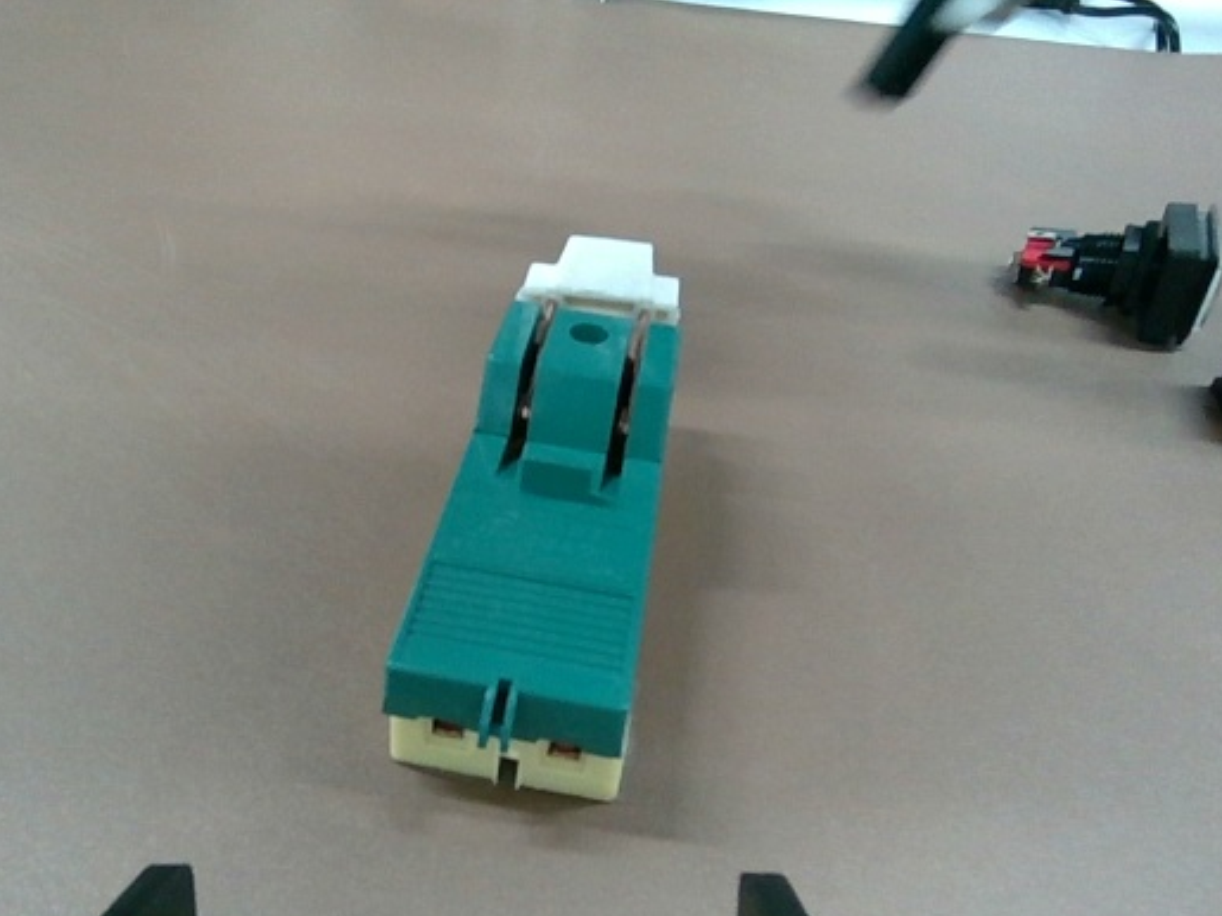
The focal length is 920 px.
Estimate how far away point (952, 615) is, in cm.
22.0
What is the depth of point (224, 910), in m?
0.156
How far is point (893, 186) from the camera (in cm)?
41.2
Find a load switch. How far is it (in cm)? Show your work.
Pixel: (530, 580)
Edges: (446, 499), (656, 526)
Size in the image = sqrt((656 - 446)^2 + (526 - 499)^2) = 212 px
Actual size ≈ 4.3 cm
Depth = focal length * actual size / size in the image = 920 * 4.3 / 212 = 18.7 cm
